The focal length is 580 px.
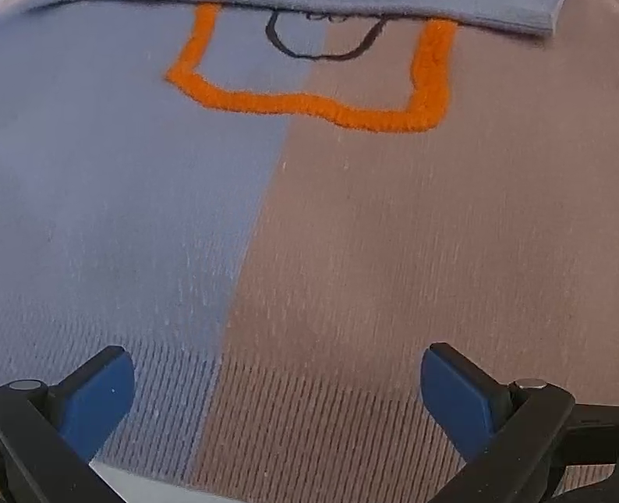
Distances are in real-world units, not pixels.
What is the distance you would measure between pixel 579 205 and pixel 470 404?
0.136 meters

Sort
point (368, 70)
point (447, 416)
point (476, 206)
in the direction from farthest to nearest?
1. point (368, 70)
2. point (476, 206)
3. point (447, 416)

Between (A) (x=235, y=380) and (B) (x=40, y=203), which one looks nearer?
(A) (x=235, y=380)

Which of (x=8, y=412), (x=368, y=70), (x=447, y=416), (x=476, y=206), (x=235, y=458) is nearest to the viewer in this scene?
(x=8, y=412)

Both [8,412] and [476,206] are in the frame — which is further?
[476,206]

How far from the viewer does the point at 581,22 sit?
0.284 metres

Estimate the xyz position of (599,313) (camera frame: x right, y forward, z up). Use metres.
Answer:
(0.102, 0.186, -0.023)

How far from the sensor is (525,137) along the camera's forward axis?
0.770 feet

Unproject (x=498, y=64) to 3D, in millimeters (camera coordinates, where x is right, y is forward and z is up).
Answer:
(93, 262, 89)

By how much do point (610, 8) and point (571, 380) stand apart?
24.0 centimetres

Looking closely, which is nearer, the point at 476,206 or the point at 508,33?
the point at 476,206

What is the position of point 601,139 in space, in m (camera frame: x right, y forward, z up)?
(0.131, 0.233, 0.048)

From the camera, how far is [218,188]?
0.217 metres

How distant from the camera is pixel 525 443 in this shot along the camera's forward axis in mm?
80

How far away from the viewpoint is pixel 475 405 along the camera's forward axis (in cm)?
10.7

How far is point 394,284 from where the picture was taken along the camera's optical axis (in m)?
0.195

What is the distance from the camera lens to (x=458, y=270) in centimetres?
19.8

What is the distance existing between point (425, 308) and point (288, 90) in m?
0.120

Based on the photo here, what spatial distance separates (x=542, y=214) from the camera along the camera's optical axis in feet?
0.694

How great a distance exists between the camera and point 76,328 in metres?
0.189

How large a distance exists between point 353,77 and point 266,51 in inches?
1.84

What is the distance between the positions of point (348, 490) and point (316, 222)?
0.094m

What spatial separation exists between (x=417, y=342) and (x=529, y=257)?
5.5cm
